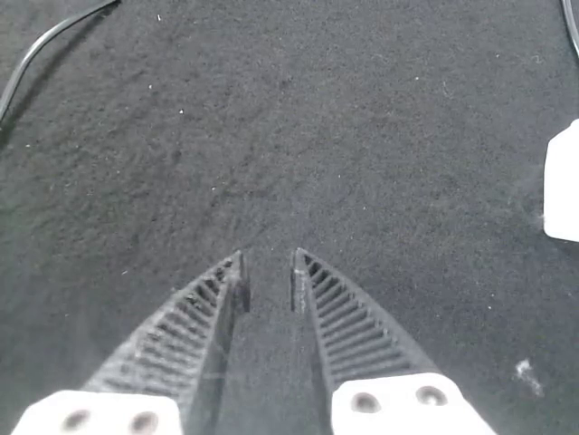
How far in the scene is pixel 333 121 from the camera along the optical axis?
0.201 metres

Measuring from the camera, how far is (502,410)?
0.158m

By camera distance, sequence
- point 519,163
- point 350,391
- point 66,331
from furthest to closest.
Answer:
point 519,163
point 66,331
point 350,391

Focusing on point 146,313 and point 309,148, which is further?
point 309,148

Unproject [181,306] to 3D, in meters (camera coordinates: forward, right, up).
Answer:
(0.105, -0.026, -0.024)

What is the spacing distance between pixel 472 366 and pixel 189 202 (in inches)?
5.40

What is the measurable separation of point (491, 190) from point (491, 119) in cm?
3.8

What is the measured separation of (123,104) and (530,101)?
0.201 m

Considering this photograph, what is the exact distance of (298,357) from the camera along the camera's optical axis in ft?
0.544

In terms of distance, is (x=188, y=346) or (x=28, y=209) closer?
(x=188, y=346)

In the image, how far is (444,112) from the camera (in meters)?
0.201

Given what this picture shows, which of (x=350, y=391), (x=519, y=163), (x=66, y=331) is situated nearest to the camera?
(x=350, y=391)

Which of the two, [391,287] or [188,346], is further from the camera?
[391,287]

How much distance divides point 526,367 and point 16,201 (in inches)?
9.04

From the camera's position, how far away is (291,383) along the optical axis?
0.533 ft

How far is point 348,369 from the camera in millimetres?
87

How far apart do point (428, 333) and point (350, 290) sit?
0.252ft

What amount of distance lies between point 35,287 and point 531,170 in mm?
227

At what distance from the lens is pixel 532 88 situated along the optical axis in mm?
205

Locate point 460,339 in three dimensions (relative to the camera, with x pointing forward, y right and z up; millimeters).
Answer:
(167, 71, -52)

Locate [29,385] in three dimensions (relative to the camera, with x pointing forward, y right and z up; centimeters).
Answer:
(16.4, -10.2, -6.9)

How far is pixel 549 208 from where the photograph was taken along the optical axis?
0.599 ft

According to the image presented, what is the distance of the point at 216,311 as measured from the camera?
0.338ft
